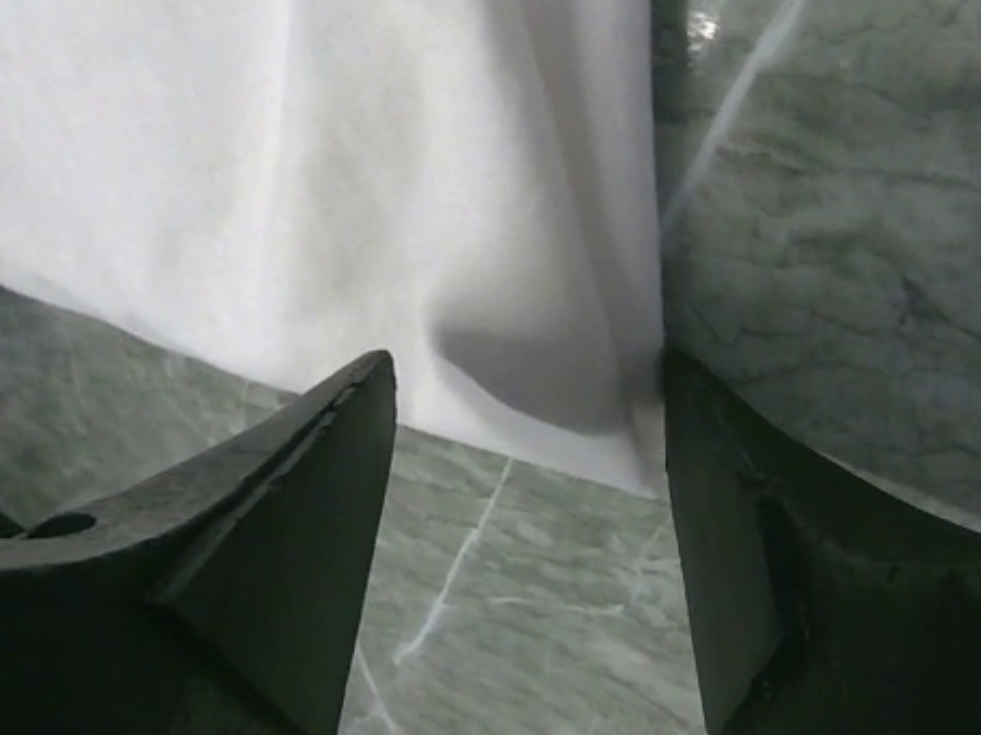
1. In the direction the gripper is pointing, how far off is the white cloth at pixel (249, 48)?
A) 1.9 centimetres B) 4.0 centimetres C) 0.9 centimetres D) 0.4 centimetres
B) 4.0 centimetres
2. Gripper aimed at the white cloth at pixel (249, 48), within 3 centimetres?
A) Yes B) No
B) No
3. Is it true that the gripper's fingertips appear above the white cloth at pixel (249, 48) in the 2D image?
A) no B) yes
A) no
